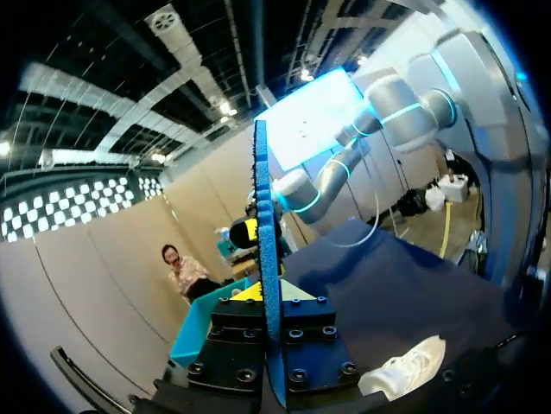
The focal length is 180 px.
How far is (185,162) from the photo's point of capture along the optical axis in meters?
6.347

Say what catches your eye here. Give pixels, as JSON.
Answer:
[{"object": "thin blue strip", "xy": [265, 259]}]

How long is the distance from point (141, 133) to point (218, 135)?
9.349ft

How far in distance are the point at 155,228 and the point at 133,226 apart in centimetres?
39.2

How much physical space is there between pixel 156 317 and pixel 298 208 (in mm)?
2169

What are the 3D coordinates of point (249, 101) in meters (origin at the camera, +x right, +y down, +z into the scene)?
(-0.914, -3.709, 5.620)

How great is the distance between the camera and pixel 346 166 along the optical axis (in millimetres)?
648

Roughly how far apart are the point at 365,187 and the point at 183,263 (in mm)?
2409

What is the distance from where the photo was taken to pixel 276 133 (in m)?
1.671

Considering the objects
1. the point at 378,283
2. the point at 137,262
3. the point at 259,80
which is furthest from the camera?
the point at 259,80

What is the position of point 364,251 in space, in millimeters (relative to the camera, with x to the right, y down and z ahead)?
(385, 193, 711)

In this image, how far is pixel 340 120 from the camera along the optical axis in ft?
4.611

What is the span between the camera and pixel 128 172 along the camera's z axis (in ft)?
16.205

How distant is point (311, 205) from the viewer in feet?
1.947

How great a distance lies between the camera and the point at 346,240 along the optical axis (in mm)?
878

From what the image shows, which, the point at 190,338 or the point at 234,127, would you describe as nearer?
the point at 190,338

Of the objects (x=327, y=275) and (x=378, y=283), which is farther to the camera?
(x=327, y=275)

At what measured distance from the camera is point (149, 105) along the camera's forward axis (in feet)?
10.504
